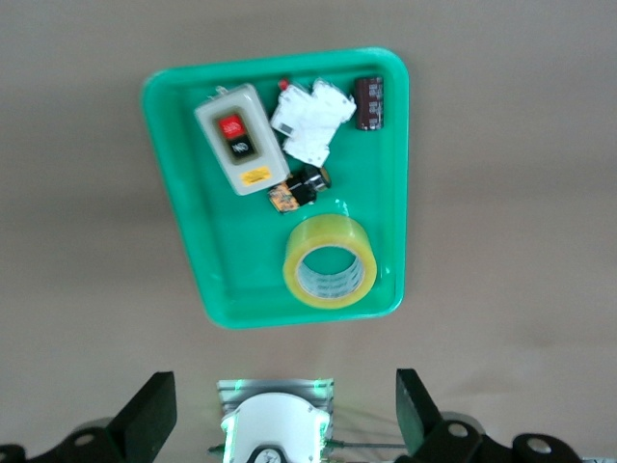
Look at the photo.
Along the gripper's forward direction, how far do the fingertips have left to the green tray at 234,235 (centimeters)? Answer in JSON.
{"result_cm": 31.2}
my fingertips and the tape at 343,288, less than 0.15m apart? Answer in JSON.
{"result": false}
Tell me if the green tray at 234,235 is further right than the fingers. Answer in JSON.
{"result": false}
